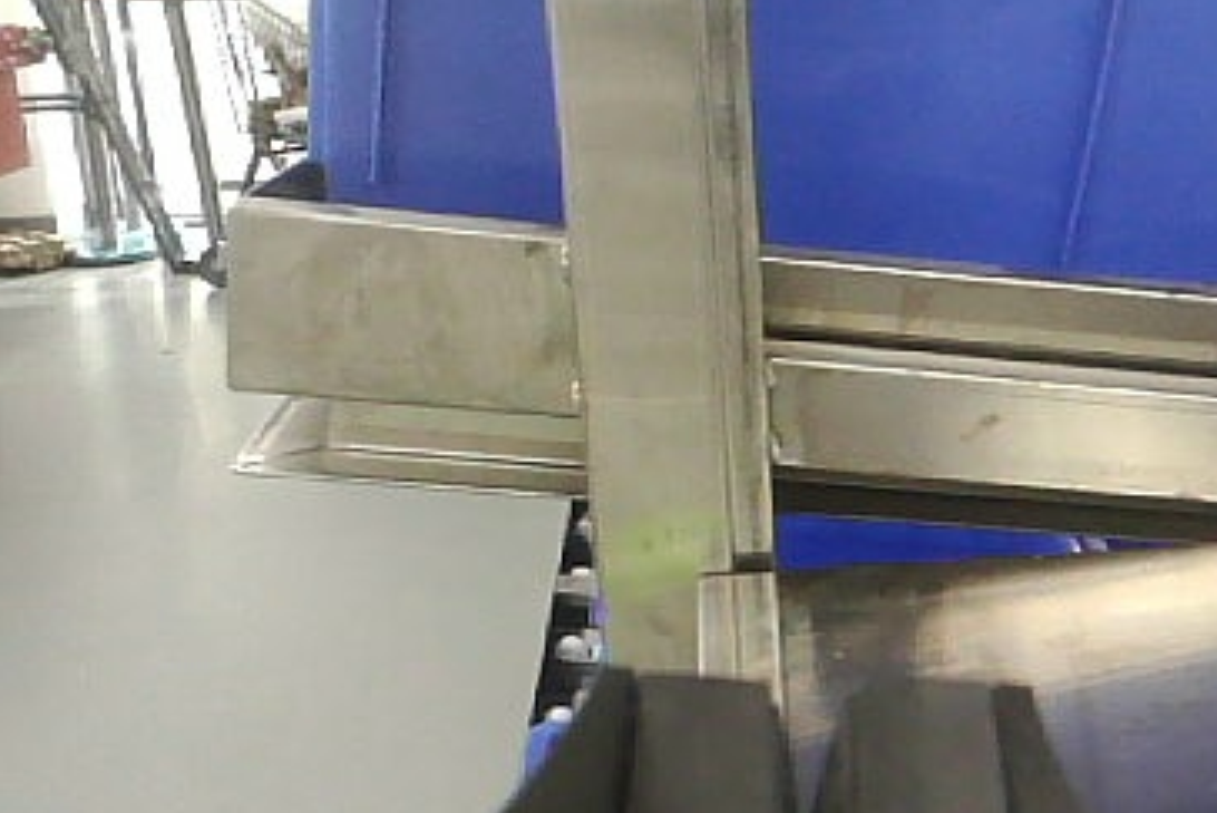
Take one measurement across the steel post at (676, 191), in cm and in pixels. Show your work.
Physical span ≈ 6.0 cm
Edges: (567, 199), (754, 187)
Span in pixels = √((754 - 567)² + (199 - 187)²) = 187 px
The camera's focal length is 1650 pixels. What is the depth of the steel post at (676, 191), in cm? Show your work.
Distance from the camera = focal length · physical span / span in pixels = 1650 · 6.0 / 187 = 52.9 cm
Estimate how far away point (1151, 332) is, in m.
0.60
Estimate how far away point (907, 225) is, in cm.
67.9
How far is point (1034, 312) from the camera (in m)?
0.60
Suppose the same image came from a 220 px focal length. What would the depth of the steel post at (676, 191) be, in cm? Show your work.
Distance from the camera = focal length · physical span / span in pixels = 220 · 6.0 / 187 = 7.1 cm
